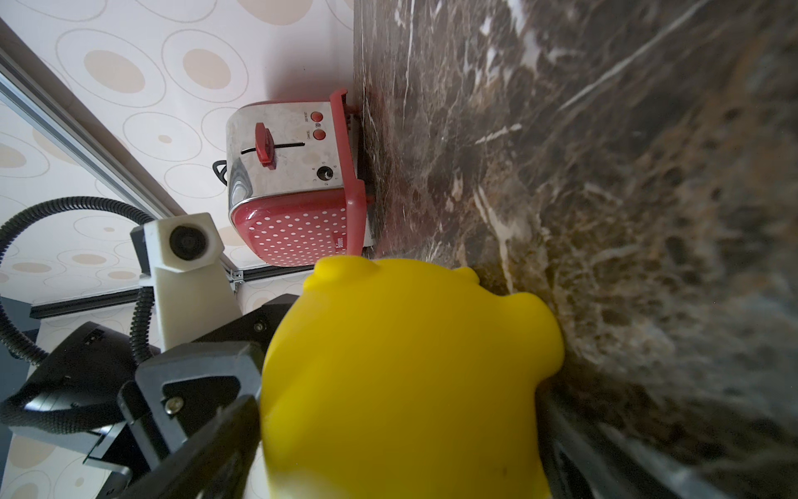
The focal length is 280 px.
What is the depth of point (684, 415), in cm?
6.1
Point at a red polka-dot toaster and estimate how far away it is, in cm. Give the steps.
Location: (295, 186)
Opposite edges: (228, 192), (356, 172)
Apparent size = sqrt((356 - 228)**2 + (192 - 172)**2) = 130 px
True size ~ 16.4 cm
Distance from the camera = focal length * true size / apparent size = 280 * 16.4 / 130 = 35.3 cm
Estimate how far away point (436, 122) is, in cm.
16.2
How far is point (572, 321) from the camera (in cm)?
8.7
